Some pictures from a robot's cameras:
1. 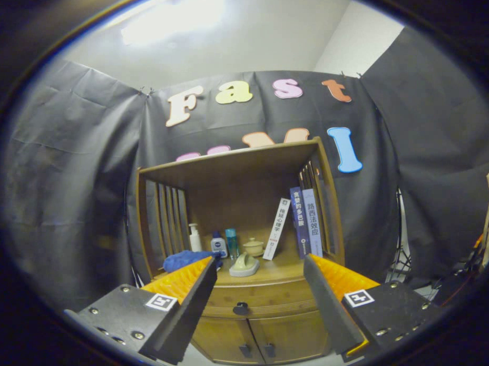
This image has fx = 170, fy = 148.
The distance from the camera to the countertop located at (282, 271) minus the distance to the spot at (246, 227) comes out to -32 cm.
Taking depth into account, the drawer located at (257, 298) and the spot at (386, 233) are 87 cm apart.
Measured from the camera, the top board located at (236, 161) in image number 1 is 51 cm away.
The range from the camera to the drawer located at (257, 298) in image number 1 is 32 cm.
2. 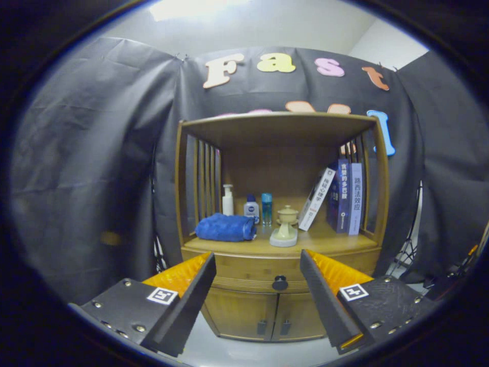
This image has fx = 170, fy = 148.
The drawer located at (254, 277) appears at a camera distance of 35 cm.
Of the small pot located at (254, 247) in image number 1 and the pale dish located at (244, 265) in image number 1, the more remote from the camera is the small pot.
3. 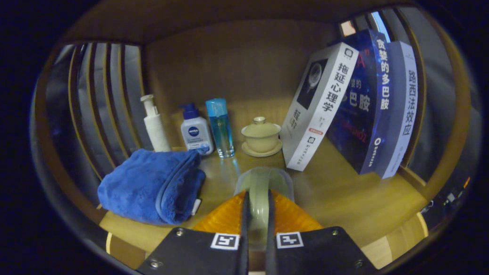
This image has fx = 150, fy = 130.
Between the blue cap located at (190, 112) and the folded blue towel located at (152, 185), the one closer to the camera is the folded blue towel.
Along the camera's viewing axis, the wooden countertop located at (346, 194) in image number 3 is 17 cm out.
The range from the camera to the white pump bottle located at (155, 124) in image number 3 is 30 cm.
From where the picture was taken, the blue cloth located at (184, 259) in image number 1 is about 46 cm away.
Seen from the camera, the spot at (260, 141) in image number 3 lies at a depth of 29 cm.
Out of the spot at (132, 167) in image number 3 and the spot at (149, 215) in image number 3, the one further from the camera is the spot at (132, 167) in image number 3.
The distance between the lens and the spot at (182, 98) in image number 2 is 87 cm.
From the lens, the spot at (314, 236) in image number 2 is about 45 cm away.
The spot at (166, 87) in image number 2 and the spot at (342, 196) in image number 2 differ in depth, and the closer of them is the spot at (342, 196) in image number 2.
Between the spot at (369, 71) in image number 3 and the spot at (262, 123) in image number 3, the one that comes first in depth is the spot at (369, 71) in image number 3.
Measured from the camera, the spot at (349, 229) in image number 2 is 42 cm away.
